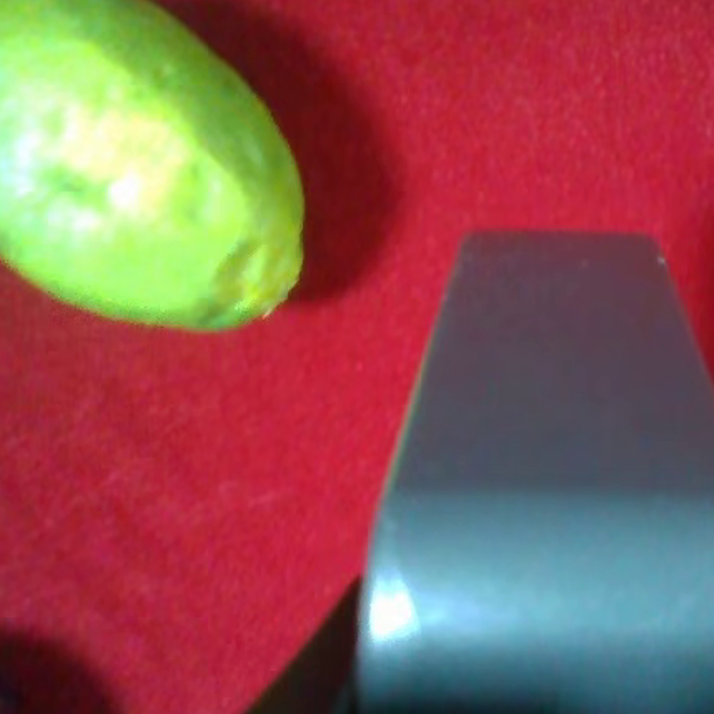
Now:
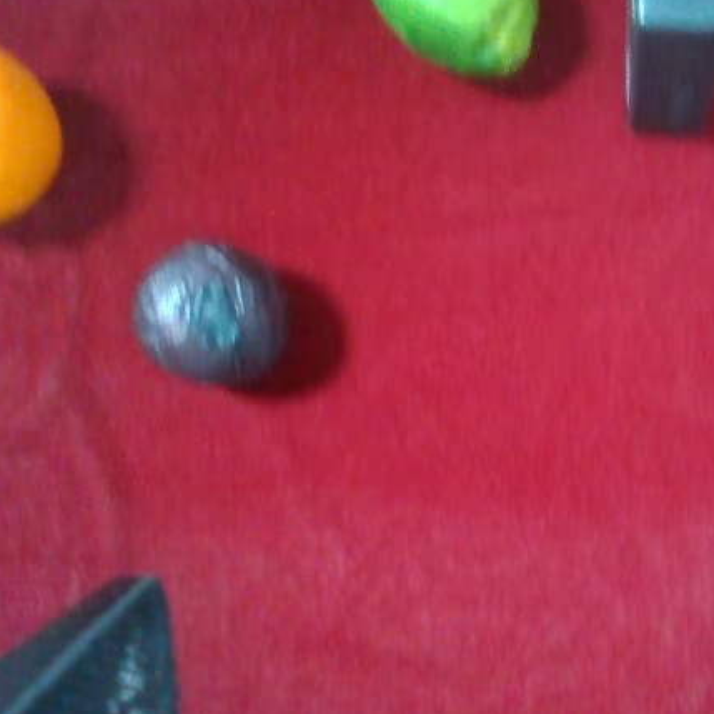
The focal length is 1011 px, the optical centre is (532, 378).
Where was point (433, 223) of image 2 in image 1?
[208, 517]
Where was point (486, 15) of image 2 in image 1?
[207, 280]
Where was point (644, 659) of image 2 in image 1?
out of view
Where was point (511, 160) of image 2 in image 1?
[311, 403]
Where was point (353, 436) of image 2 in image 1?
out of view
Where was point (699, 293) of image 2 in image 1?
hidden
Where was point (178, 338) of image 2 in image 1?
out of view
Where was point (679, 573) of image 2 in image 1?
out of view
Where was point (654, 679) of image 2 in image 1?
out of view
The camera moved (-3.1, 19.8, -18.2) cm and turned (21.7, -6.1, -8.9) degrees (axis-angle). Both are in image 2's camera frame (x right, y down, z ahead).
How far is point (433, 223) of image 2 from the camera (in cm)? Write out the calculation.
Match in image 1: (208, 517)
Lens distortion: small
Corrected for the turn = (208, 517) rotated by (-21.7, 6.1, 8.9) degrees = (241, 885)
Shift in y = 885 - 223 = 662 px
Pixels from centre = 885 - 378 = 507 px
Depth = (focal length * move down - pixels from centre * move ahead) / shift = (1011 * 19.8 - 507 * (-18.2)) / 662 = (20017.8 - (-9227.4)) / 662 = 29245.2 / 662 = 44.2 cm
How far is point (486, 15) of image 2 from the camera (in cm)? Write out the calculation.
Match in image 1: (207, 280)
Lens distortion: small
Corrected for the turn = (207, 280) rotated by (-21.7, 6.1, 8.9) degrees = (305, 625)
Shift in y = 625 - 15 = 610 px
Pixels from centre = 625 - 378 = 247 px
Depth = (focal length * move down - pixels from centre * move ahead) / shift = (1011 * 19.8 - 247 * (-18.2)) / 610 = (20017.8 - (-4495.4)) / 610 = 24513.2 / 610 = 40.2 cm
